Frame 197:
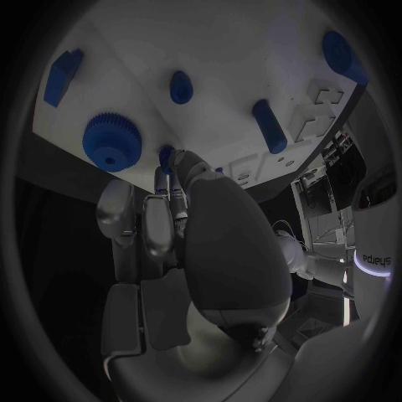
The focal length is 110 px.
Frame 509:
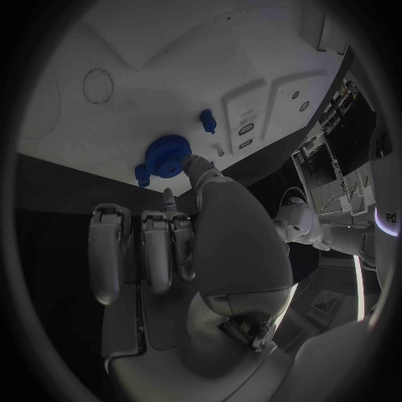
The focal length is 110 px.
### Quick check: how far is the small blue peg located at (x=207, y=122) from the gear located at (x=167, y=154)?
0.052 metres

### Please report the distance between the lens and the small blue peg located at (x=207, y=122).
0.103 metres

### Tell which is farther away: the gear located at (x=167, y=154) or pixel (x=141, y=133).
the gear located at (x=167, y=154)

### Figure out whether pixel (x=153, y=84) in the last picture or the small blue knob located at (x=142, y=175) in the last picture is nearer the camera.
pixel (x=153, y=84) in the last picture

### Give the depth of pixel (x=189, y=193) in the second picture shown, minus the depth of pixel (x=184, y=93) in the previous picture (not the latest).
0.267 metres

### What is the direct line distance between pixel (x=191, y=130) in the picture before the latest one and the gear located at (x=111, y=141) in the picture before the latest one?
0.072 metres

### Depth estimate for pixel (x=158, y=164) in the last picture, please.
0.124 metres

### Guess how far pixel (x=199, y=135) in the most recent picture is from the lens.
0.135 metres

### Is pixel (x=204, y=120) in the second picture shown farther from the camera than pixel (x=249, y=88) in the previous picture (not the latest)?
yes

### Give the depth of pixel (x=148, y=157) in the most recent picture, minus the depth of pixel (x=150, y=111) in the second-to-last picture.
0.035 metres

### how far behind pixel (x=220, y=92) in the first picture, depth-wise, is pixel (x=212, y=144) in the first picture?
0.049 metres

